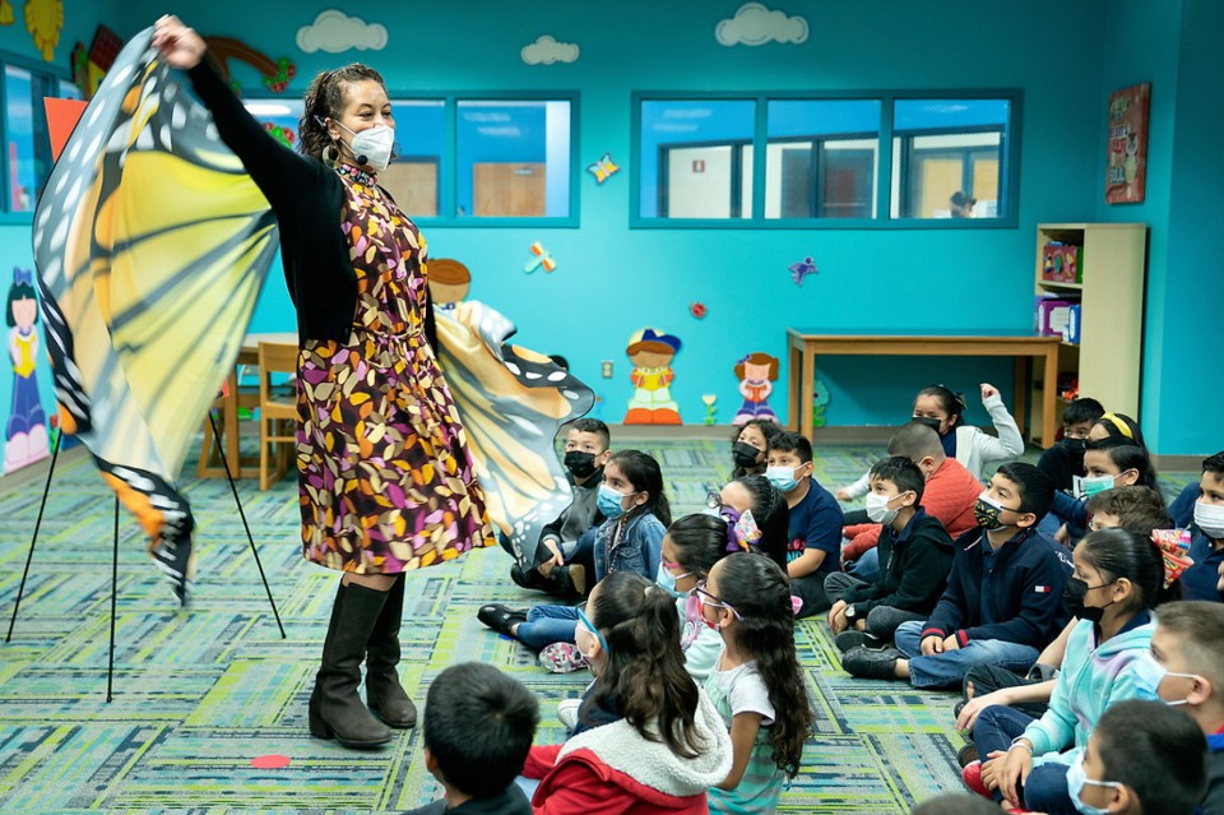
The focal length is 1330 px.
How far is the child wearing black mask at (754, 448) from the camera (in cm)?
505.1
